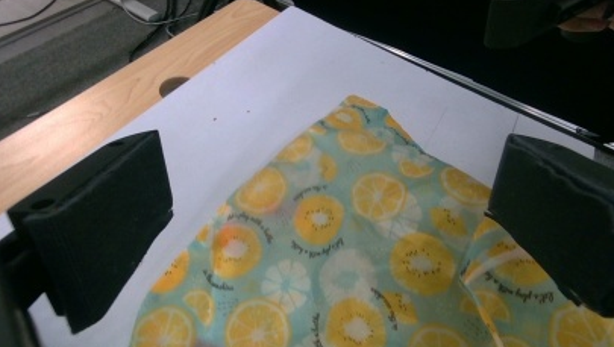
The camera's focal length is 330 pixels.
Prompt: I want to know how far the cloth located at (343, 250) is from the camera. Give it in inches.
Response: 10.7 inches

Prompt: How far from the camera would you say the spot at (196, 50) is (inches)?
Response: 19.2 inches

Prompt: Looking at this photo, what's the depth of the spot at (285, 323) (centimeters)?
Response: 25.9 centimeters

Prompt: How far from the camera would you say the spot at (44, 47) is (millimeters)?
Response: 1311 millimeters

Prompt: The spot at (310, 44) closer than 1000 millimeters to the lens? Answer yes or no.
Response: yes

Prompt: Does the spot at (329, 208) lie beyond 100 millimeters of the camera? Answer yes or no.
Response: yes

